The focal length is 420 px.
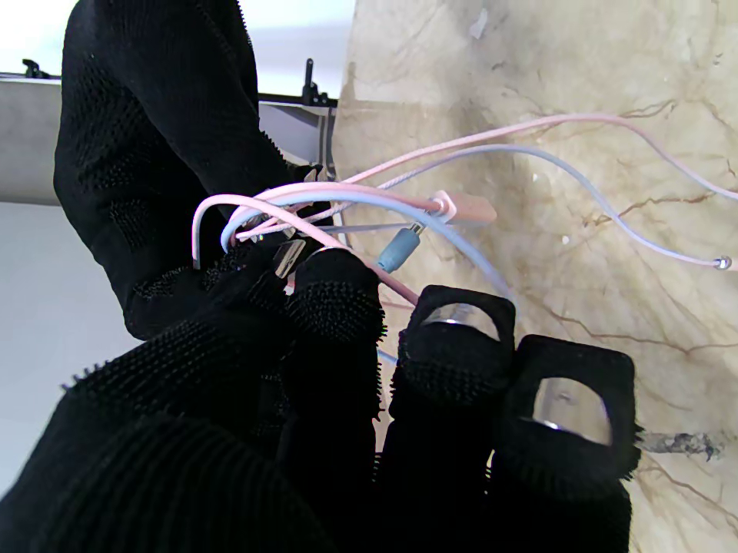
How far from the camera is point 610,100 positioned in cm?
23.0

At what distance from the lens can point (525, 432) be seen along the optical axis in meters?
0.078

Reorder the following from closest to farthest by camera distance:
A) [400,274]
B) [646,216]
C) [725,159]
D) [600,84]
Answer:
[725,159] < [646,216] < [600,84] < [400,274]

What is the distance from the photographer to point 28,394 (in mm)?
474

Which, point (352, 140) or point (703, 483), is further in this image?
point (352, 140)

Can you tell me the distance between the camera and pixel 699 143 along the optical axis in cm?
18.8

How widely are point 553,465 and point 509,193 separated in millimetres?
258

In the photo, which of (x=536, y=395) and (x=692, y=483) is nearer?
(x=536, y=395)

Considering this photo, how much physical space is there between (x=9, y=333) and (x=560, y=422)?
674 millimetres

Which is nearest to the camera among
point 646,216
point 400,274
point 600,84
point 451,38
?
point 646,216

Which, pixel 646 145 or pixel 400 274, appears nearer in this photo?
pixel 646 145

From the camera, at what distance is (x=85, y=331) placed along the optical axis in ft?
1.767

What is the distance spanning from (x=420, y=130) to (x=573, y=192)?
9.29 inches

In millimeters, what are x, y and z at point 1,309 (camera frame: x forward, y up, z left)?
(523, -45, 507)

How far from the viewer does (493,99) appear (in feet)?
1.077

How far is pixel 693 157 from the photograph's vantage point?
0.624 feet

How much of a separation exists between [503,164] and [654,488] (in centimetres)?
21.2

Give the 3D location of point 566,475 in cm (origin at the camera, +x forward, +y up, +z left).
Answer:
(7.5, -3.4, -3.4)

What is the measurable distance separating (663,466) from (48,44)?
1068 mm

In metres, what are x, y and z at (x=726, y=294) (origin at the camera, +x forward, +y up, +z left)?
(0.176, -0.007, -0.136)

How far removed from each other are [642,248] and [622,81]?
0.083 meters

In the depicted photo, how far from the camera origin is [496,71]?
324 millimetres

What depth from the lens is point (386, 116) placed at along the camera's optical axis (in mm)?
558
